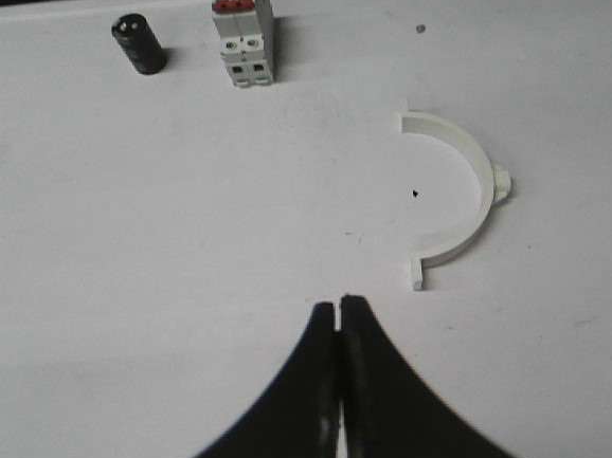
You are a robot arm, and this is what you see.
- Where do I need to move, side to side and up and down, to be pointing at the breaker near (240, 6), in cm?
- 7.7 cm left; 6.7 cm up.
- Along the approach axis only, how far from the fingertips to the cylinder near (132, 33), in cm?
- 35.3 cm.
- Vertically, in the tool's frame, how far is it from the tool tip's line to the cylinder near (132, 33), in cm?
- 4.6 cm up.
- What's the horizontal offset of the cylinder near (132, 33) from the tool tip in this view, in cm?
- 17.2 cm left.
- Would the hand remain short of the breaker near (240, 6) following a 20 cm forward move along its axis? (yes/no)
- Yes.
